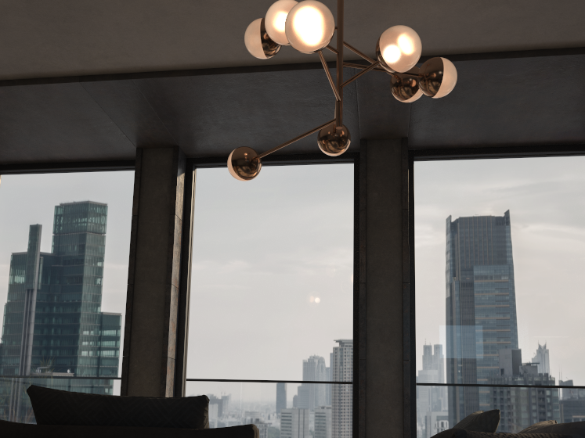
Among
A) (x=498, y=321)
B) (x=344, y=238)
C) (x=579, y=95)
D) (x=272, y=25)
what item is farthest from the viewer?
(x=344, y=238)

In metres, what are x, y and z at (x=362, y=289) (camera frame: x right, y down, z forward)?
(0.55, 0.55, 5.41)

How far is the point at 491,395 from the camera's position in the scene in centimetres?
534

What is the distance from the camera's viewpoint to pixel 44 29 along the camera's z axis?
172 inches

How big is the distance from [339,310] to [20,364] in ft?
9.29

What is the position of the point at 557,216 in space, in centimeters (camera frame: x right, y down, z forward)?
(213, -1, 570)

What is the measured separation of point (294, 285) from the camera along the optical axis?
579cm

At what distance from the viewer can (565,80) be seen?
15.8 feet

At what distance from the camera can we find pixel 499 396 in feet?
17.5

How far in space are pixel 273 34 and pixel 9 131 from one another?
346cm

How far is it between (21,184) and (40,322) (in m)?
1.33

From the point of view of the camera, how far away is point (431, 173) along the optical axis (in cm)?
593

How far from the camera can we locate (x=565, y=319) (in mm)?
5446

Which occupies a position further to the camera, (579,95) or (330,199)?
(330,199)

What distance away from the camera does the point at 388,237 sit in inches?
218

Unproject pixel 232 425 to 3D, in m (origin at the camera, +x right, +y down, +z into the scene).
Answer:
(-0.49, 1.69, 5.52)

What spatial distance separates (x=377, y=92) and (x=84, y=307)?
3089 mm

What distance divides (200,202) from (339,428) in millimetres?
2286

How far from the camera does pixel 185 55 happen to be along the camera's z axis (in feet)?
15.3

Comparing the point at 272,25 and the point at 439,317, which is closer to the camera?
the point at 272,25

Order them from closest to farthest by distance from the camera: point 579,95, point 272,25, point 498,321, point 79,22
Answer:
point 272,25 → point 79,22 → point 579,95 → point 498,321

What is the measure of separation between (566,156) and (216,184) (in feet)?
9.61
